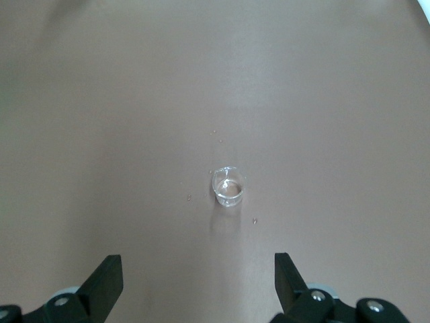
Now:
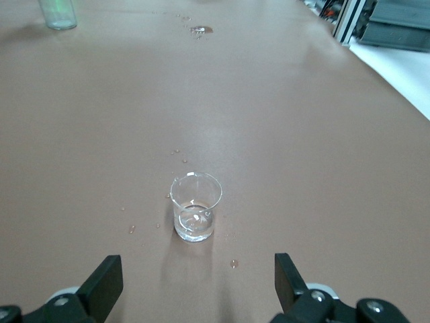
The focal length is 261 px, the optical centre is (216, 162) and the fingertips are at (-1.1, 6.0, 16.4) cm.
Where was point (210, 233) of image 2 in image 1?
[240, 200]
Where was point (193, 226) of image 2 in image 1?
[228, 197]
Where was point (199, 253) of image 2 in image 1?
[233, 213]
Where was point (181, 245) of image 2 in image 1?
[221, 208]
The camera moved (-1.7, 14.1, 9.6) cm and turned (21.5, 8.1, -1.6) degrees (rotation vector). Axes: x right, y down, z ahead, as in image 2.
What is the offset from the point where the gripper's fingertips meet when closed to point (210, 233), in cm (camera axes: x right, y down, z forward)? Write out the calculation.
Match in image 1: (240, 200)
Lens distortion: small
Corrected for the turn = (240, 200) rotated by (-21.5, -8.1, 1.6) degrees = (201, 311)
Shift in y = 311 - 233 = 78 px
Pixels from centre = 311 - 162 = 149 px
Depth = (focal length × move down - pixels from centre × move ahead) / shift = (261 × 14.1 - 149 × 9.6) / 78 = (3680.1 - 1430.4) / 78 = 2249.7 / 78 = 28.8 cm
Right of the camera = (x - centre x) × depth / focal length = (210 - 216) × 28.8 / 261 = -0.7 cm
Down from the camera = (y - centre y) × depth / focal length = (233 - 162) × 28.8 / 261 = 7.8 cm
From the fingertips = (right, down, depth) - fingertips = (-0.7, 7.8, 28.8) - (-1.1, 6.0, 16.4) = (0.4, 1.8, 12.4) cm
Would closing now pinch that exact spot? no
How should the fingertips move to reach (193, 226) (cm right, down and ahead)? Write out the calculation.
Match in image 1: (228, 197)
Lens distortion: small
Corrected for the turn = (228, 197) rotated by (-21.5, -8.1, 1.6) degrees = (187, 308)
Shift in y = 308 - 226 = 82 px
Pixels from centre = 308 - 162 = 146 px
Depth = (focal length × move down - pixels from centre × move ahead) / shift = (261 × 14.1 - 146 × 9.6) / 82 = (3680.1 - 1401.6) / 82 = 2278.5 / 82 = 27.8 cm
Right of the camera = (x - centre x) × depth / focal length = (193 - 216) × 27.8 / 261 = -2.4 cm
Down from the camera = (y - centre y) × depth / focal length = (226 - 162) × 27.8 / 261 = 6.8 cm
From the fingertips = (right, down, depth) - fingertips = (-2.4, 6.8, 27.8) - (-1.1, 6.0, 16.4) = (-1.3, 0.8, 11.4) cm
Would closing now pinch that exact spot? no
